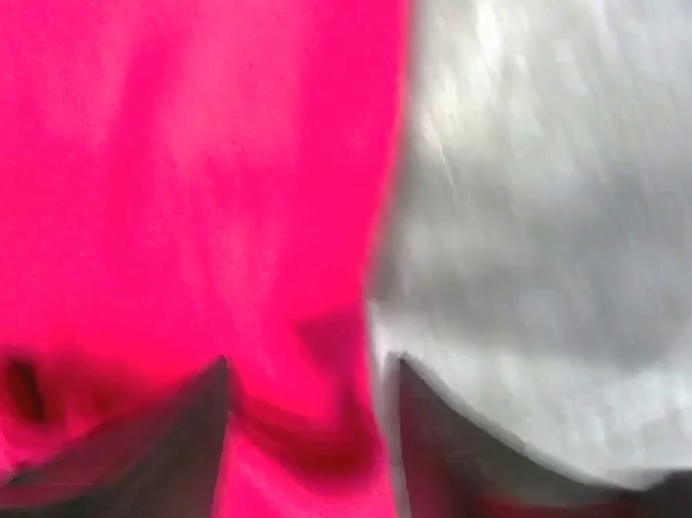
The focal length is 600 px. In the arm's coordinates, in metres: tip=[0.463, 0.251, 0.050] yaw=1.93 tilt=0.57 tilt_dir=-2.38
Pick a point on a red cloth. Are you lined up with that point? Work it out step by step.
Red cloth: at (115, 142)
Going straight down, the gripper lands at: (337, 329)
Error right in the picture ≈ -0.062 m
Error up in the picture ≈ 0.051 m
Picture right, in the arm's axes = (cos(yaw), sin(yaw)) = (cos(1.93), sin(1.93)) = (-0.352, 0.936)
Picture up, in the arm's axes = (-sin(yaw), cos(yaw)) = (-0.936, -0.352)
Move = error right × picture right + error up × picture up = -0.062 × (-0.352, 0.936) + 0.051 × (-0.936, -0.352) = (-0.026, -0.076) m
Target = tip + move = (0.463, 0.251) + (-0.026, -0.076) = (0.437, 0.175) m
Distance to move = √((-0.026)² + (-0.076)²) = 0.080 m
Lined up (within 0.02 m)? 0.080 ≥ 0.02, so no
